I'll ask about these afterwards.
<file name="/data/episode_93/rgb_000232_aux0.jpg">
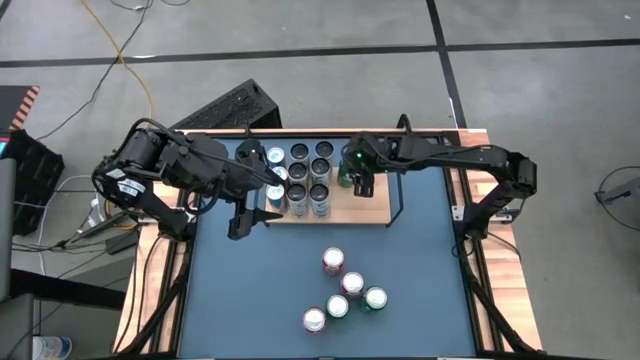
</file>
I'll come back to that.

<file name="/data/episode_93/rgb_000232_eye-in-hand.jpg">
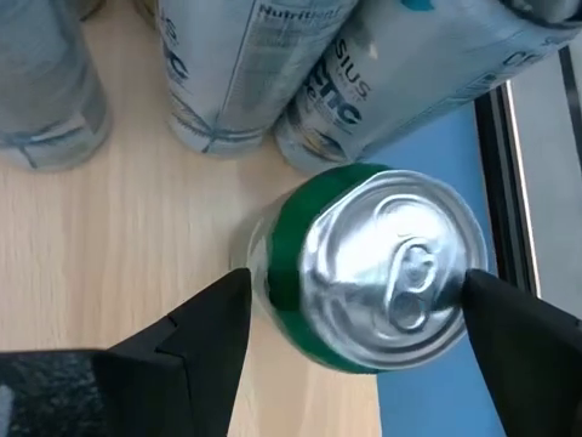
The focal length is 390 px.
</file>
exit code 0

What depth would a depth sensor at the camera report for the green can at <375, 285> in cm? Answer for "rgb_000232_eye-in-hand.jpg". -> About 10.0cm
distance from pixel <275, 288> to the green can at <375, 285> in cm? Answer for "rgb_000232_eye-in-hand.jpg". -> About 2.7cm
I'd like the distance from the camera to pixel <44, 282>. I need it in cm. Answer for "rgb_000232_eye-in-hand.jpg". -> About 18.5cm
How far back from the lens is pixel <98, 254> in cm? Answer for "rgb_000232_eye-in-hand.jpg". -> About 19.2cm
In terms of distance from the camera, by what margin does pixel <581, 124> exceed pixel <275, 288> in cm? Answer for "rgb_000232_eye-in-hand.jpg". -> About 135.9cm
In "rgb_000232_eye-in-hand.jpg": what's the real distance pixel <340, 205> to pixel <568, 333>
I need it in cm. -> About 5.6cm
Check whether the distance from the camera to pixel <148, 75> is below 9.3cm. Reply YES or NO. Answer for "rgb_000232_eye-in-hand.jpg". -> NO
